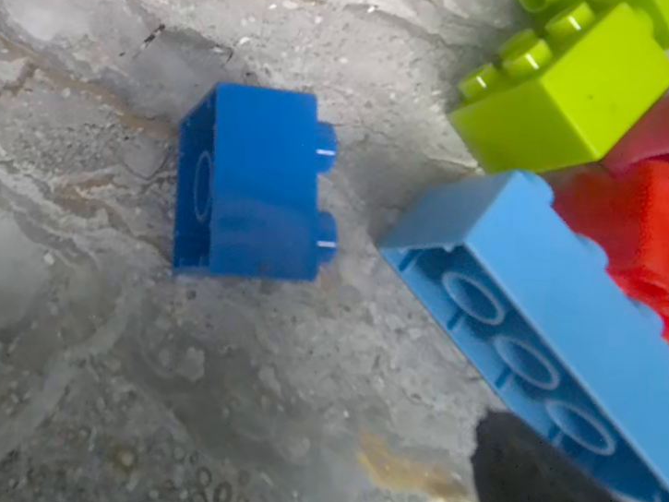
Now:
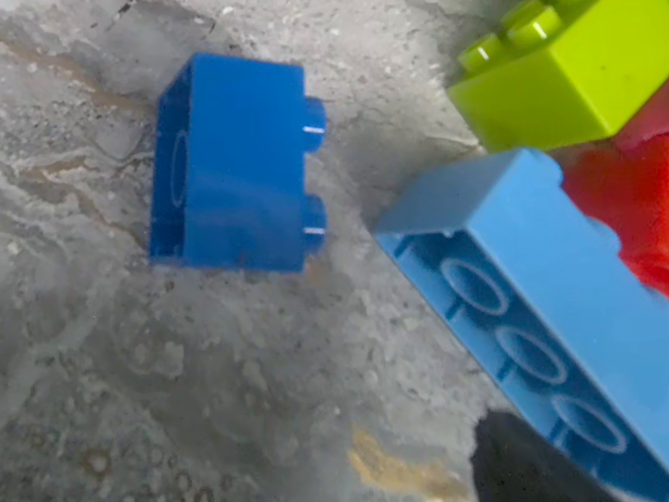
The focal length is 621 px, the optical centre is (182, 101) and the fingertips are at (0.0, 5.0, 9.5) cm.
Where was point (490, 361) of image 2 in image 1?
[489, 368]
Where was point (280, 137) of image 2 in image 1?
[295, 159]
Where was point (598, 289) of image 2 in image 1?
[588, 301]
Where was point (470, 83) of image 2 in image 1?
[468, 109]
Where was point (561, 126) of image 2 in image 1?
[552, 151]
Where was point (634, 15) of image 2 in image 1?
[619, 48]
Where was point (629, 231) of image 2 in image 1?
[616, 247]
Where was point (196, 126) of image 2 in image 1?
[220, 149]
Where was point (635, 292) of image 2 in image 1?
[622, 304]
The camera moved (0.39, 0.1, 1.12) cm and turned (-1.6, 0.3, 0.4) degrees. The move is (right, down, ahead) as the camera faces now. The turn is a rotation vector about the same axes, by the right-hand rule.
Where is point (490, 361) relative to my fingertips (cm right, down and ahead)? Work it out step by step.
Same point in image 1: (489, 368)
Lens distortion: small
Without the rotation = (489, 368) rotated by (1.6, -0.3, -0.4) degrees = (483, 345)
Parallax in y = 345 - 361 = -16 px
Pixels from centre = 345 - 101 = 244 px
Depth = (focal length · move down - pixels from centre · move ahead) / parallax = (621 · 0.1 - 244 · 1.12) / (-16) = (62.1 - 273.28) / (-16) = -211.18 / (-16) = 13.2 cm
Right of the camera ≈ 6.6 cm
Down from the camera ≈ 5.2 cm
From the fingertips = (right, down, depth) - fingertips = (6.6, 5.2, 13.2) - (0.0, 5.0, 9.5) = (6.6, 0.2, 3.7) cm
Is that point where the fingertips would close? no
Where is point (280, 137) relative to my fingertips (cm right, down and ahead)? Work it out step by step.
Same point in image 1: (295, 159)
Lens distortion: small
Without the rotation = (295, 159) rotated by (1.6, -0.3, -0.4) degrees = (292, 141)
Parallax in x = 292 - 280 = 12 px
Pixels from centre = 292 - 182 = 110 px
Depth = (focal length · move right - pixels from centre · move ahead) / parallax = (621 · 0.39 - 110 · 1.12) / 12 = (242.19 - 123.2) / 12 = 118.99 / 12 = 9.9 cm
Right of the camera = (x - centre x) · depth / focal length = (280 - 182) · 9.9 / 621 = 1.6 cm
Down from the camera = (y - centre y) · depth / focal length = (137 - 101) · 9.9 / 621 = 0.6 cm
From the fingertips = (right, down, depth) - fingertips = (1.6, 0.6, 9.9) - (0.0, 5.0, 9.5) = (1.6, -4.4, 0.4) cm
Is that point where the fingertips would close? no
